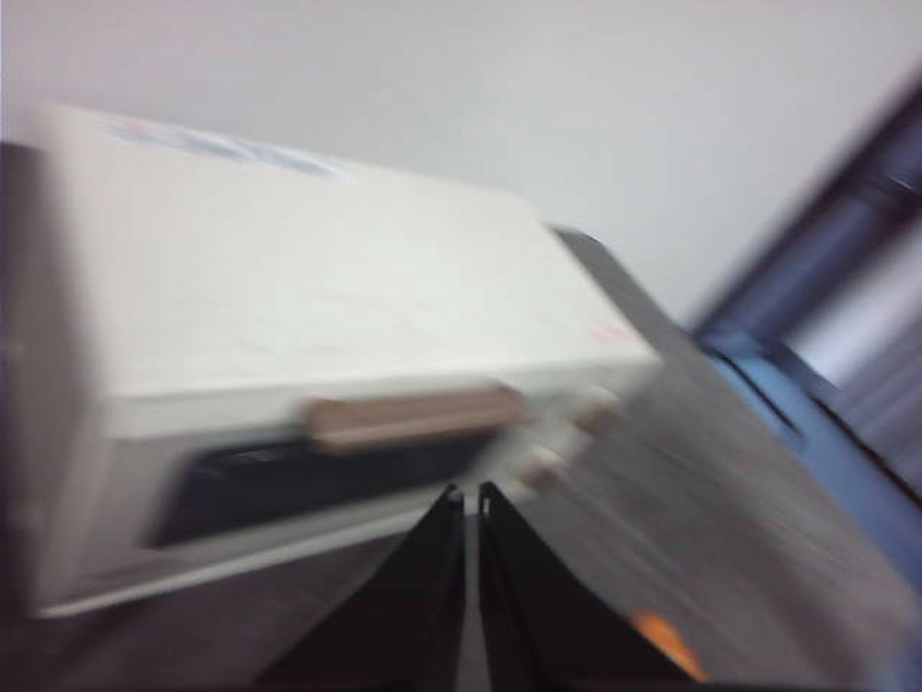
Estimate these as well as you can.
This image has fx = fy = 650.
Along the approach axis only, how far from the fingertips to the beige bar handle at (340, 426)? 15.7 cm.
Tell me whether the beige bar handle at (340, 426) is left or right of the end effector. Left.
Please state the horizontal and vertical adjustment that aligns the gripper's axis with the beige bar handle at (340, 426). Left: 6.0 cm, down: 6.5 cm.
